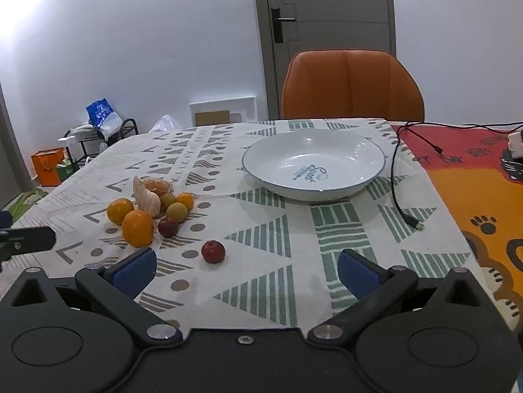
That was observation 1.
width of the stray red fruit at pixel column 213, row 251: 0.025 metres
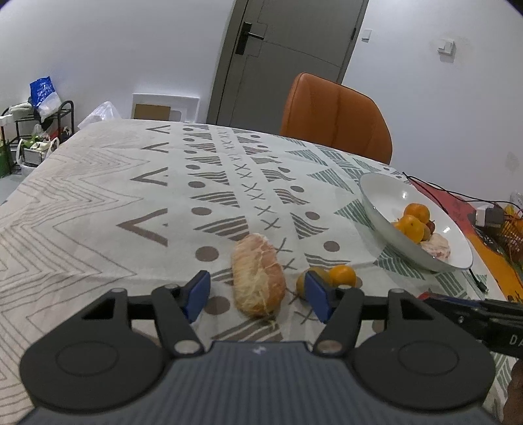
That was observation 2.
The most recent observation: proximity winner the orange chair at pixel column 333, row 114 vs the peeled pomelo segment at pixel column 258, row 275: The peeled pomelo segment
